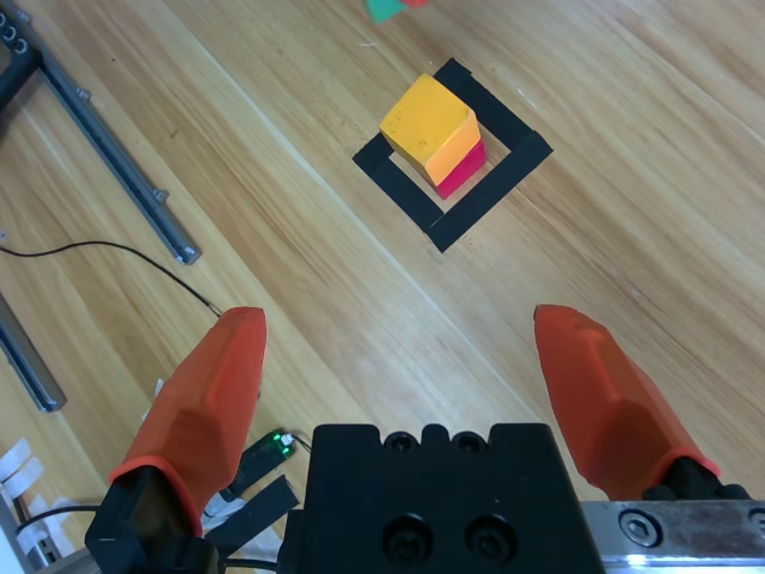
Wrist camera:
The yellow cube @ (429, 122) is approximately 2.0 inches in width.
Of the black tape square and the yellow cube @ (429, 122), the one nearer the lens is the yellow cube.
